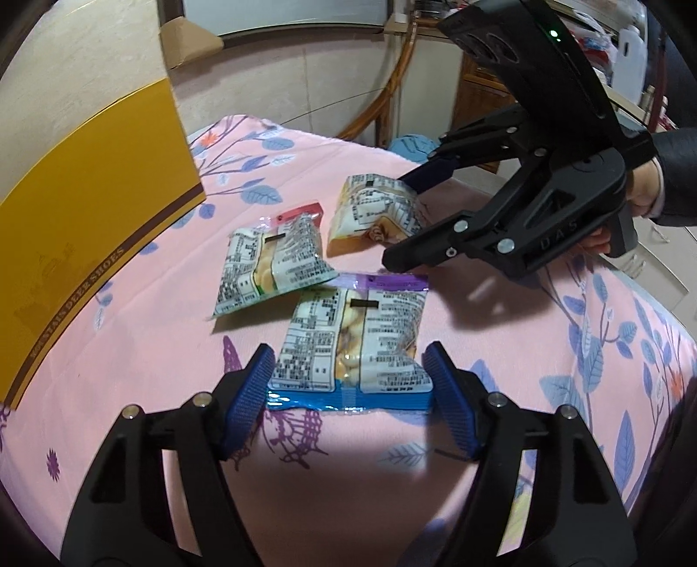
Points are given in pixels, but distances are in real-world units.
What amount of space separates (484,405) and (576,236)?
7.4 cm

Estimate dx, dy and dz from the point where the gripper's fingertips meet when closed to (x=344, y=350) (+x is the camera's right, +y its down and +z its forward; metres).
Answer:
(-0.001, -0.004, -0.020)

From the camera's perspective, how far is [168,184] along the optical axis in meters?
0.173

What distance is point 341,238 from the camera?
154 mm

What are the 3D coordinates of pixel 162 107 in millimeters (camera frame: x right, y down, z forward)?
(-136, -125, 131)

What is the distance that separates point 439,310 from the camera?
14.0cm

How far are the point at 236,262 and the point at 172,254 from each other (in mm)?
78

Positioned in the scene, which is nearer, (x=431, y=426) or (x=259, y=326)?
(x=431, y=426)

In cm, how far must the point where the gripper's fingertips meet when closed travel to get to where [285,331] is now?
3.3

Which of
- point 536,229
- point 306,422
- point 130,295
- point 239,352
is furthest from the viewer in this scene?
point 130,295

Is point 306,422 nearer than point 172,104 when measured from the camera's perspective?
Yes

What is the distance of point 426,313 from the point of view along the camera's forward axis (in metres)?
0.139

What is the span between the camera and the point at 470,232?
4.02 inches

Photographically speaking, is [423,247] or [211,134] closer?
[423,247]

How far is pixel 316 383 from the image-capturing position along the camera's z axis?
10.6 cm

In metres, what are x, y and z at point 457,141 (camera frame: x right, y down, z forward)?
(0.075, -0.094, 0.158)

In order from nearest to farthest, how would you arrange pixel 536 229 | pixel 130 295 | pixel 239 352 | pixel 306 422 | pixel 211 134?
pixel 536 229
pixel 306 422
pixel 239 352
pixel 130 295
pixel 211 134

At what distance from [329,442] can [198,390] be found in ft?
0.231

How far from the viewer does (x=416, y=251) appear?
13.3 cm

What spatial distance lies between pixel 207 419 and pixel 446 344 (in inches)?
4.44

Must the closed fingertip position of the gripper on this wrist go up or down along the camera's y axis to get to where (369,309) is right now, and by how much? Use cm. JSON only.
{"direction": "up", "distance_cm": 2.0}

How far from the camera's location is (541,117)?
9.6 centimetres

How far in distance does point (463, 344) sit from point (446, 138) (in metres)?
0.147

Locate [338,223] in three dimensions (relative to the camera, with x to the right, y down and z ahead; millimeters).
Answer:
(-6, -32, 156)

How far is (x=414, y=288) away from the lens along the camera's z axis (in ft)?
0.459

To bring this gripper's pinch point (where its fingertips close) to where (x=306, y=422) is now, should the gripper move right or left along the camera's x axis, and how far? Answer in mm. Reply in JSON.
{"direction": "left", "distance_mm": 18}

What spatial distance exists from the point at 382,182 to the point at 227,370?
0.145 meters
